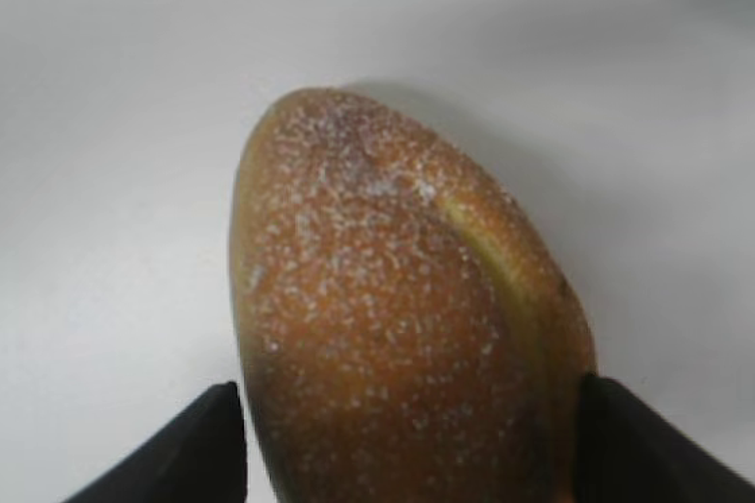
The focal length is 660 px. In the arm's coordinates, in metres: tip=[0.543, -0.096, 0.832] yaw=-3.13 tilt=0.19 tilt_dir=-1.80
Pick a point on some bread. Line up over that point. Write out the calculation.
Bread: at (414, 332)
Going straight down, the gripper lands at: (409, 425)
Offset right in the picture: about 0.000 m
Offset up in the picture: about 0.021 m
Picture right, in the arm's axes = (cos(yaw), sin(yaw)) = (cos(-3.13), sin(-3.13)) = (-1.000, -0.012)
Picture up, in the arm's axes = (-sin(yaw), cos(yaw)) = (0.012, -1.000)
Move = offset right * picture right + offset up * picture up = 0.000 * (-1.000, -0.012) + 0.021 * (0.012, -1.000) = (0.000, -0.021) m
Target = tip + move = (0.543, -0.096) + (0.000, -0.021) = (0.543, -0.117) m
Distance to move = sqrt(0.000^2 + (-0.021)^2) = 0.021 m
Lined up already (within 0.02 m)? 0.021 >= 0.02, so no
